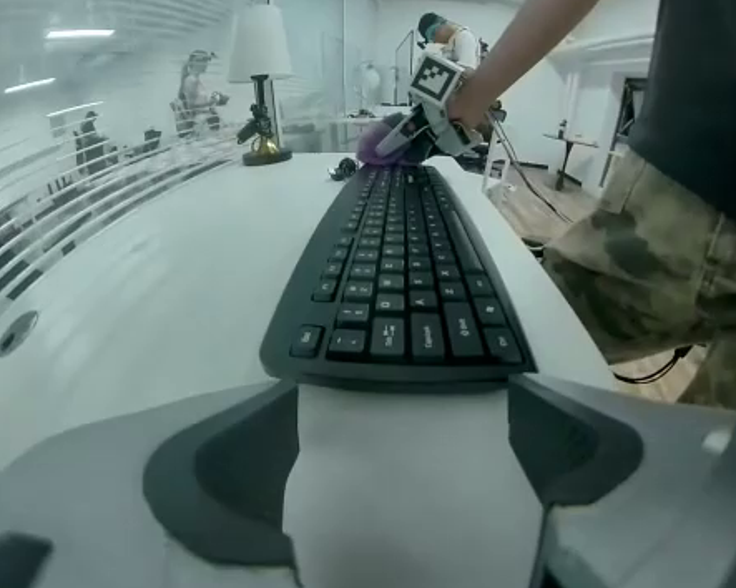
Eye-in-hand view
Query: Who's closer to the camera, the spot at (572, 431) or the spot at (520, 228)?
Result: spot at (572, 431)
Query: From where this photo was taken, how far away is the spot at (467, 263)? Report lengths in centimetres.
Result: 17
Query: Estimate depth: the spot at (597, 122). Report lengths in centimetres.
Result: 222
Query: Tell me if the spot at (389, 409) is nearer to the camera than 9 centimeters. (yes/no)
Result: No
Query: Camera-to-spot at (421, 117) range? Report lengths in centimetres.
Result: 33
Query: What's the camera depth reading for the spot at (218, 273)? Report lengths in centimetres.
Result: 21
